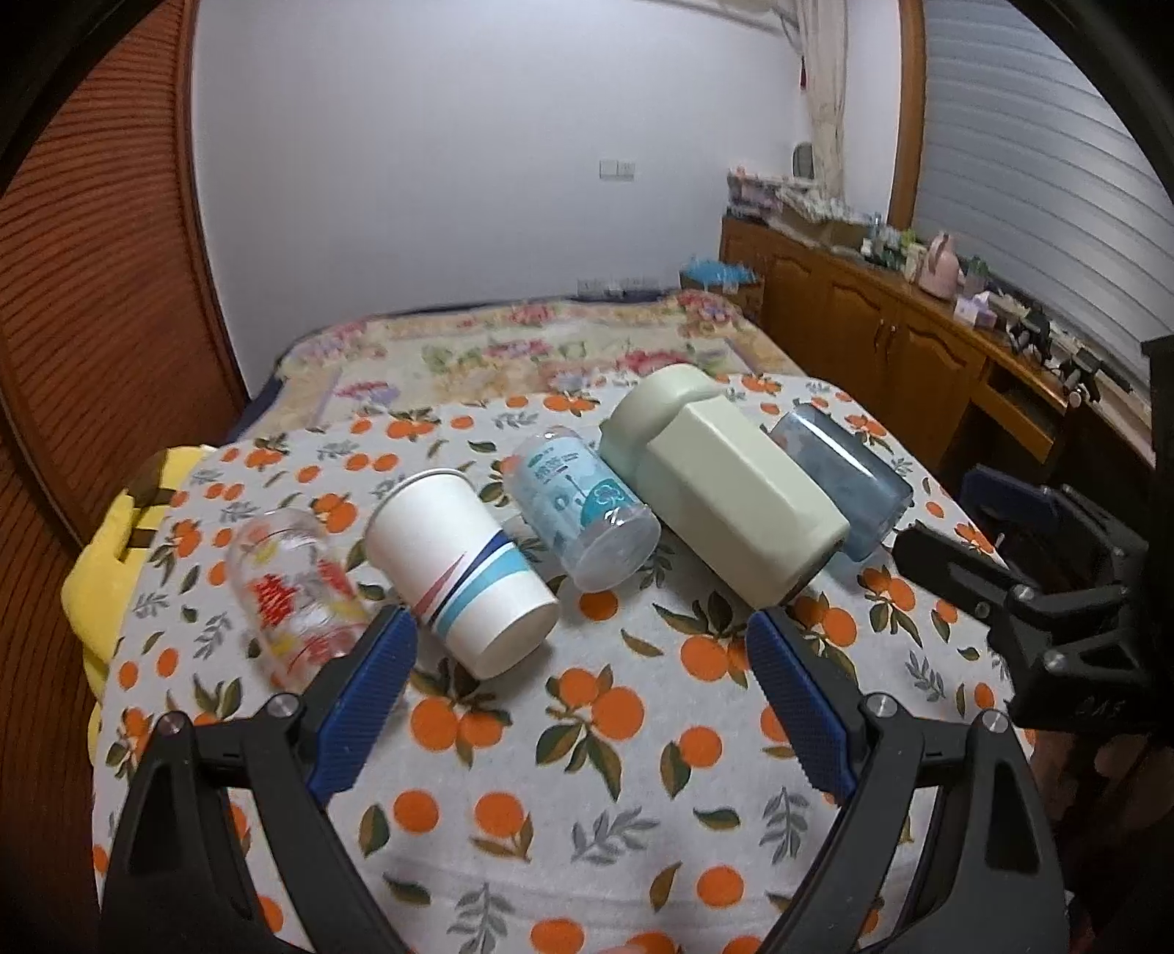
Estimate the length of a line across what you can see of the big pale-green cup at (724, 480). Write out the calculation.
Actual span ≈ 7.2 cm
Edge pixels: (673, 531), (768, 438)
Apparent span = √((768 - 673)² + (531 - 438)²) = 133 px
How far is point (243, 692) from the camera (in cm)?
17.3
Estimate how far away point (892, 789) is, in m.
0.05
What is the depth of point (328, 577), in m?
0.18
